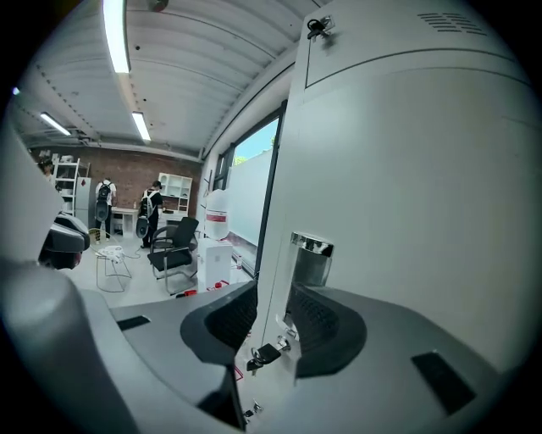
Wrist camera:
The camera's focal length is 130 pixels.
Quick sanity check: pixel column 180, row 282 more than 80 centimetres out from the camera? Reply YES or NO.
YES.
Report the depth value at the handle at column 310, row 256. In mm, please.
114 millimetres or so.
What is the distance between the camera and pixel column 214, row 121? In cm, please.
It's 218.4 centimetres away.
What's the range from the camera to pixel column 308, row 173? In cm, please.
The depth is 12.5 centimetres.
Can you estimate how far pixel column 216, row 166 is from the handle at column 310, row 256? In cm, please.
I'd say 390.2 centimetres.
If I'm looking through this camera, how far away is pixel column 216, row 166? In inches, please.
Pixel column 216, row 166 sits about 130.7 inches away.
